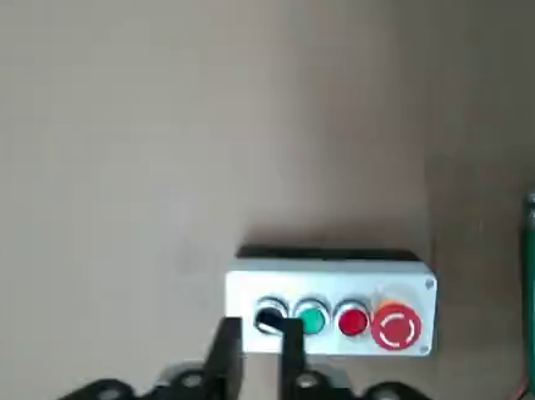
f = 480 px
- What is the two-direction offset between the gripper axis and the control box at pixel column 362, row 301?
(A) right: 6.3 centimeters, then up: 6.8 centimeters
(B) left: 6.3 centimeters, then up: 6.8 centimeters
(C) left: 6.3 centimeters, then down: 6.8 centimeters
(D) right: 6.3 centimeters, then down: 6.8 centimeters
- (D)
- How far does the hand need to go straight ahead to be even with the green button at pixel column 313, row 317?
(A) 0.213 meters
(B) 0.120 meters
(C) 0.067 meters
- (A)
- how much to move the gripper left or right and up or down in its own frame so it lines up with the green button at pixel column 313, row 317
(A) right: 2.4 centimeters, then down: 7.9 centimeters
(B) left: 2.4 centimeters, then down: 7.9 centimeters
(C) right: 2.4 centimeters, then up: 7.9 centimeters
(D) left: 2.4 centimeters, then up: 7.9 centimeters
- (A)
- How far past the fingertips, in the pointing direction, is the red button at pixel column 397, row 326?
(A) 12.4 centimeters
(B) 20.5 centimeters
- (B)
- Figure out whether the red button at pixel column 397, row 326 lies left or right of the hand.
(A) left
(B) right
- (B)
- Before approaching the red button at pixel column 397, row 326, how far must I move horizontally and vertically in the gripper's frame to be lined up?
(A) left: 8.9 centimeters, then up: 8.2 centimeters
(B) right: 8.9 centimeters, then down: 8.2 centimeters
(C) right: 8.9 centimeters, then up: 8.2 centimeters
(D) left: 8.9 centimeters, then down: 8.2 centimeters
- (B)
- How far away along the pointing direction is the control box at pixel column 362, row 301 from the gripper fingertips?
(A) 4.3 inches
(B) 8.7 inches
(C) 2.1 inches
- (B)
